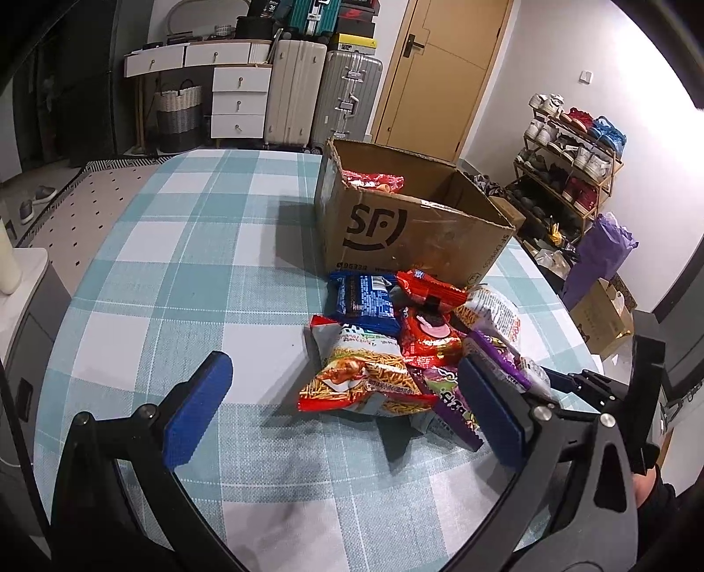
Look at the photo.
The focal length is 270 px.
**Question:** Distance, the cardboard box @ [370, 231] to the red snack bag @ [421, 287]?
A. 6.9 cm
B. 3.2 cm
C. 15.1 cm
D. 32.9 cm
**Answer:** A.

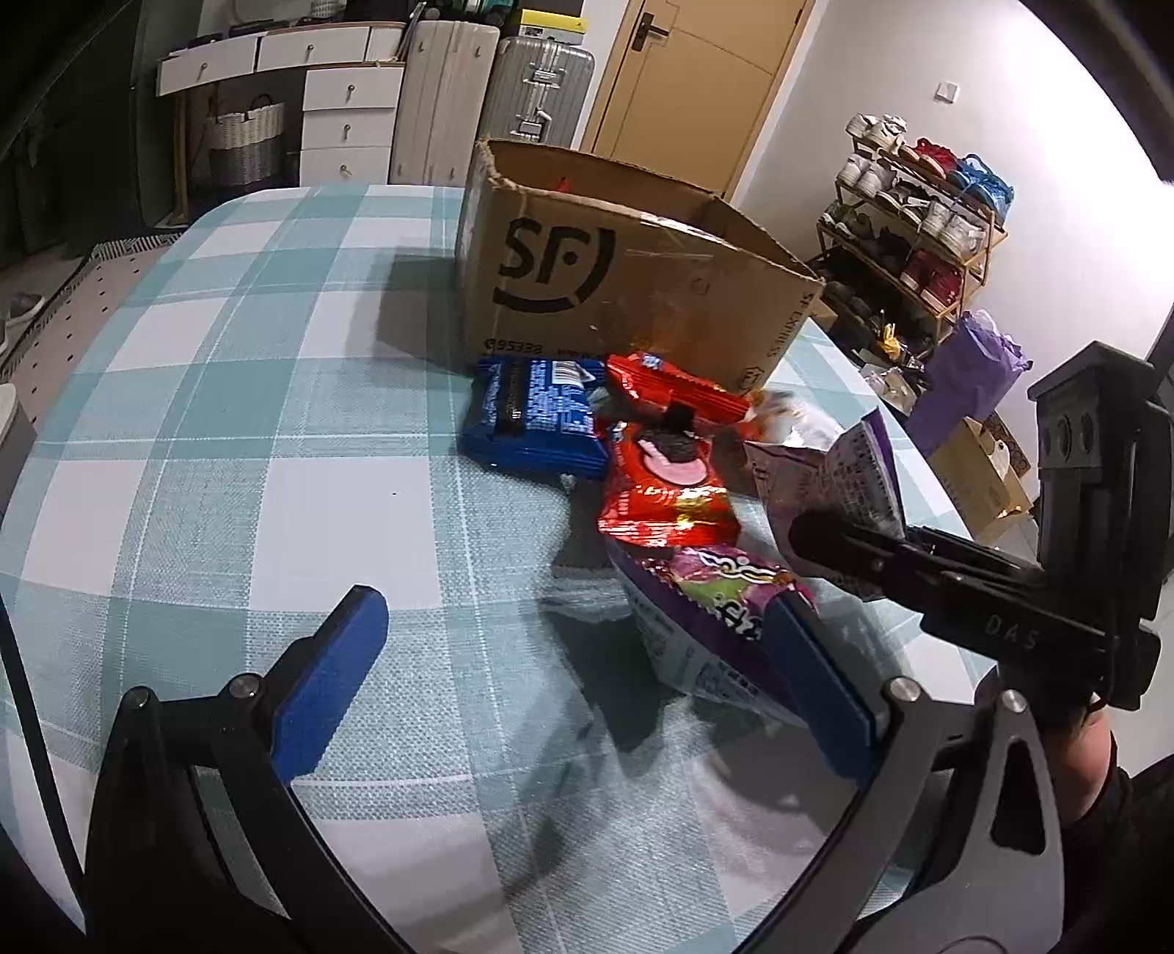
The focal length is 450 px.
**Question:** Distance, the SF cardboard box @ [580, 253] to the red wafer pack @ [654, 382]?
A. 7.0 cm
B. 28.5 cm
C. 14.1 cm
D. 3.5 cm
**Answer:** A.

